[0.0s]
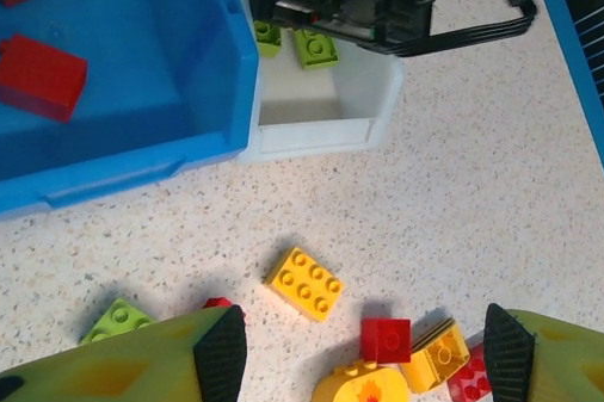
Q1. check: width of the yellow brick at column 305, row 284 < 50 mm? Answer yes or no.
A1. yes

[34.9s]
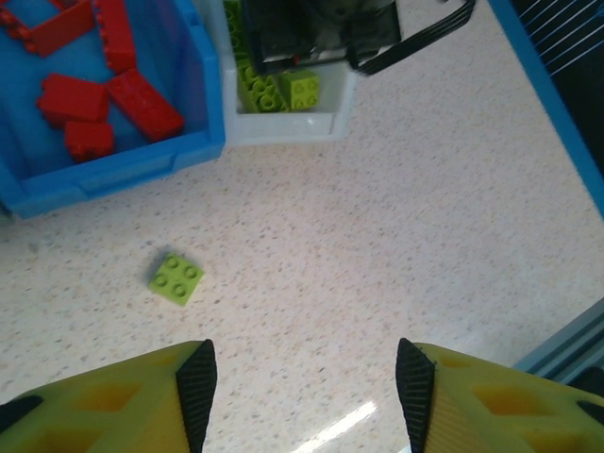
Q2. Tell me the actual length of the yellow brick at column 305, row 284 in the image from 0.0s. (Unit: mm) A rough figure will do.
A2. approx. 49 mm

